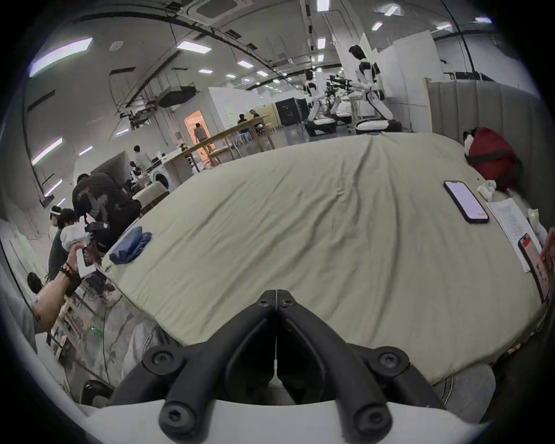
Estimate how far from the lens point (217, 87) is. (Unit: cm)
548.7 centimeters
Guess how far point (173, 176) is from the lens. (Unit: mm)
2391 millimeters
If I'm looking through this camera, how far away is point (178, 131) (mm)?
6311 millimeters
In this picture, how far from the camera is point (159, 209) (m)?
0.894 meters
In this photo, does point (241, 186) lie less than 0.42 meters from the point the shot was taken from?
no
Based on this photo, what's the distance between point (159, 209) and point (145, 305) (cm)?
83.0 centimeters
